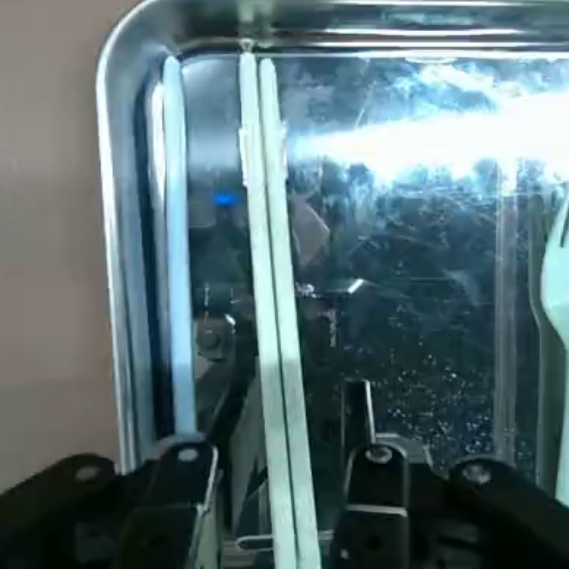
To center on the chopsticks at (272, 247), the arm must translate left.
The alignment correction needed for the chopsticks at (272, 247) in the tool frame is 0.010 m to the left and 0.041 m up.
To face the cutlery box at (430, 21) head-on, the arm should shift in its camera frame up.
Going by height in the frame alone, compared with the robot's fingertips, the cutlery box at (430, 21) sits higher.
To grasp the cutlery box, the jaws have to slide right.
